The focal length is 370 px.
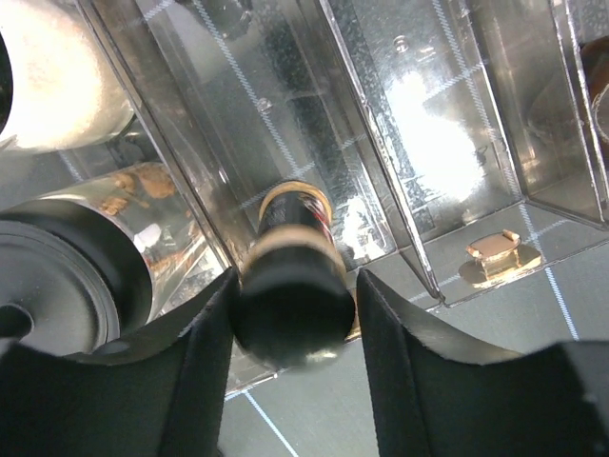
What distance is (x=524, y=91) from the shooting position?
0.20 m

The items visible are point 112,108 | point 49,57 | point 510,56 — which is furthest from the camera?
point 510,56

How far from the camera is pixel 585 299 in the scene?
24.1 centimetres

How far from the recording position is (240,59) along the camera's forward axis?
0.19m

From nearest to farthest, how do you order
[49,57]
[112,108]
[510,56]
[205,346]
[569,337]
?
[205,346], [49,57], [112,108], [510,56], [569,337]

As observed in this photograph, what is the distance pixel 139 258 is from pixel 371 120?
0.10m

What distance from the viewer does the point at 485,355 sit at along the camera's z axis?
0.211 feet

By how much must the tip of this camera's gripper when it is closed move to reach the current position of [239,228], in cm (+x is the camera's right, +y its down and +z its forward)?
(-3.3, -1.9, 5.8)

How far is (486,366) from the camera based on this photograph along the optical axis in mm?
45

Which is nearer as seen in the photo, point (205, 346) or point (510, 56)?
point (205, 346)

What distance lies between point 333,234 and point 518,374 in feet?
0.59

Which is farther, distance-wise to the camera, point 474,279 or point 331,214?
point 331,214

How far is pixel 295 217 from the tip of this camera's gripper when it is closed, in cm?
2.5

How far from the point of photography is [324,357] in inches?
4.60

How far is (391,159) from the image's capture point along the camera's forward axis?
211 millimetres

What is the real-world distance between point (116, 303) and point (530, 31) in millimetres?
225

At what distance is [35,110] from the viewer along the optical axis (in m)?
0.13

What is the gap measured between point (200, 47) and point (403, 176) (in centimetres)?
13.0

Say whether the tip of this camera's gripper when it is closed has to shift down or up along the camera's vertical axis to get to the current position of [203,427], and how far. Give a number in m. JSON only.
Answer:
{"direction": "down", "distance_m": 0.031}

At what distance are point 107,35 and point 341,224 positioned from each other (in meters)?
0.14

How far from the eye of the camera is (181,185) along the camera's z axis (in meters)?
0.15

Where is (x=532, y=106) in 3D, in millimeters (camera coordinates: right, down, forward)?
(120, -66, 196)

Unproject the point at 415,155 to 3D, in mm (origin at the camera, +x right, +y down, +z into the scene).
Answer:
(62, -42, 210)

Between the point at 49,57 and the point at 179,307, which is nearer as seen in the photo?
the point at 179,307

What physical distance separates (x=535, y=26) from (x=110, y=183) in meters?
0.22

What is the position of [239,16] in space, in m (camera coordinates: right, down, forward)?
(-0.033, -0.108, 0.188)

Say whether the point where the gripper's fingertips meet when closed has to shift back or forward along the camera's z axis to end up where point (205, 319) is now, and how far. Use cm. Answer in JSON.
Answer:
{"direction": "back", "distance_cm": 5.4}
